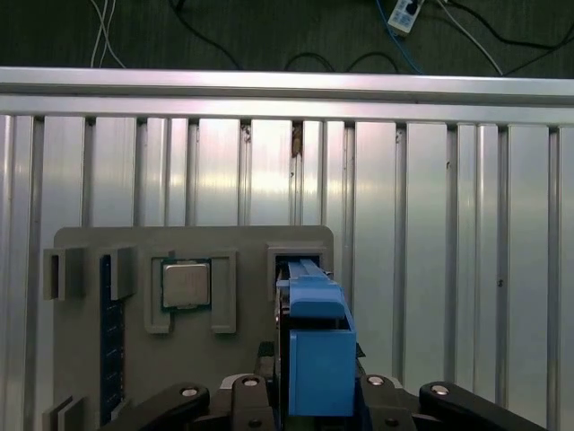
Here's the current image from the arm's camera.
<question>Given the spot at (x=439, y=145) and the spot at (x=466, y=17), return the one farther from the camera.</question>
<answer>The spot at (x=466, y=17).</answer>
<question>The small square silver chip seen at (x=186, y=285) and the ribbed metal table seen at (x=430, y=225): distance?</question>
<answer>18.8cm.</answer>
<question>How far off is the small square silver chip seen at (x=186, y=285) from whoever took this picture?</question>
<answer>25.2cm.</answer>
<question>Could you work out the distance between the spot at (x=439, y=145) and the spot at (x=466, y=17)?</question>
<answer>114.6cm.</answer>
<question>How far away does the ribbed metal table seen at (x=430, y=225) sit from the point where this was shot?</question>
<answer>27.2cm.</answer>
